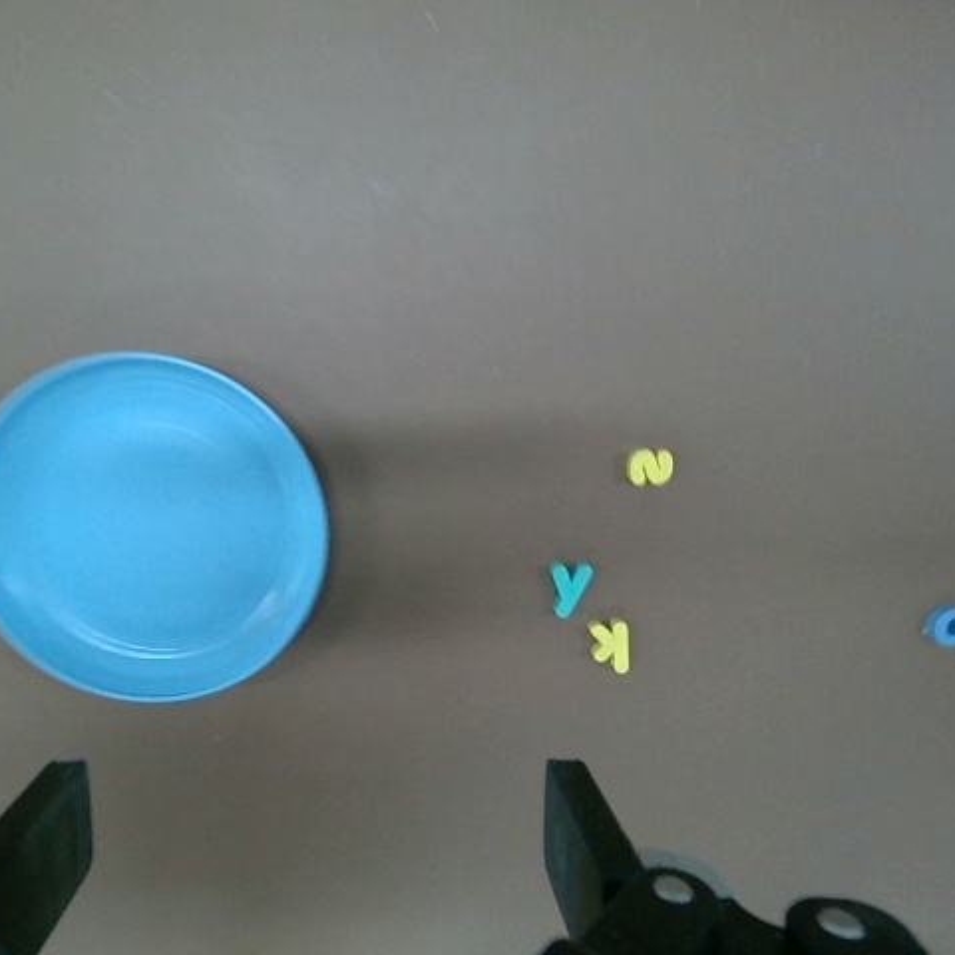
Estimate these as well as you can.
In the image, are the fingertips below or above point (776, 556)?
below
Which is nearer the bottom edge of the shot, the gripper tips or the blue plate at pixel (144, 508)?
the gripper tips
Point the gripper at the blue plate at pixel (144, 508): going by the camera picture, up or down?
up
